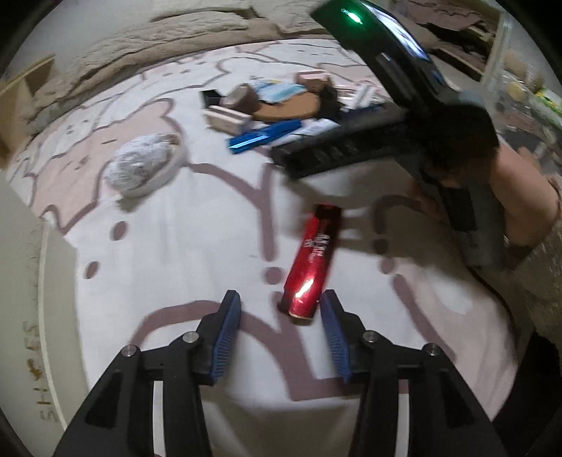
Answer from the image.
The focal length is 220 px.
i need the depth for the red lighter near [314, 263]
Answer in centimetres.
12.8
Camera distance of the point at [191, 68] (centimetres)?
34.5
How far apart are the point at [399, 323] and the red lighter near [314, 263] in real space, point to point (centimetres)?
6.9
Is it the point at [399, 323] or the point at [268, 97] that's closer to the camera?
point at [399, 323]
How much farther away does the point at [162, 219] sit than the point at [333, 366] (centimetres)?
5.2
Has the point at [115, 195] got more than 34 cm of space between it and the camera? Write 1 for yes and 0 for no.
0
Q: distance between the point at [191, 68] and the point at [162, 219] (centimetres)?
43.5
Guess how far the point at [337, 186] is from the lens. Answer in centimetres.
16.8
